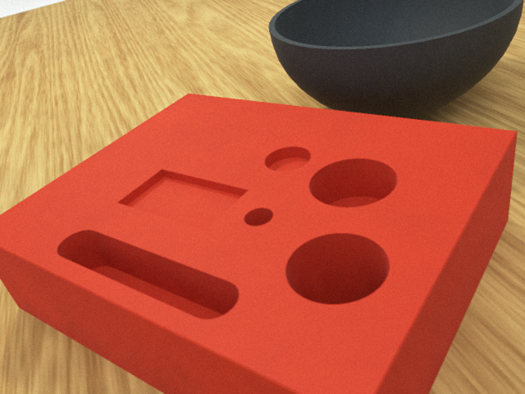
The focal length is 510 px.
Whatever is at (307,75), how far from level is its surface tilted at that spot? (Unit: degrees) 75
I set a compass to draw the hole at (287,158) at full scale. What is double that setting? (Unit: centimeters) 2.3
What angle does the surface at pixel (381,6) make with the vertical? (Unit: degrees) 18
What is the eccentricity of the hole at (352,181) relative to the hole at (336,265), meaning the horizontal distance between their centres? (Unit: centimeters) 5.4
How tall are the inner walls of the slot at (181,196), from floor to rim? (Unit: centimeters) 0.5
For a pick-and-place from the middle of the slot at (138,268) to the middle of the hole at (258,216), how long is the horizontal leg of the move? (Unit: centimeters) 5.4
